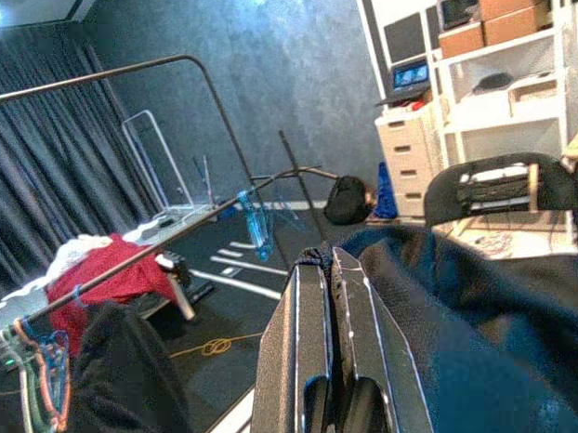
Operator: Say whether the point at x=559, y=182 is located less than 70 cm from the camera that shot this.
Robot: no
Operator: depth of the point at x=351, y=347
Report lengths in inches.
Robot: 2.8 in
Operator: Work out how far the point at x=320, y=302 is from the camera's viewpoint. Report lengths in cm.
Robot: 8.3 cm
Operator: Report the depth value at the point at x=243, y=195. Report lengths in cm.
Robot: 110.9 cm
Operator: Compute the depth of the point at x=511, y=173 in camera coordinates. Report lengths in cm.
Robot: 105.0 cm
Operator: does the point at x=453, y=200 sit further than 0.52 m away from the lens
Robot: yes
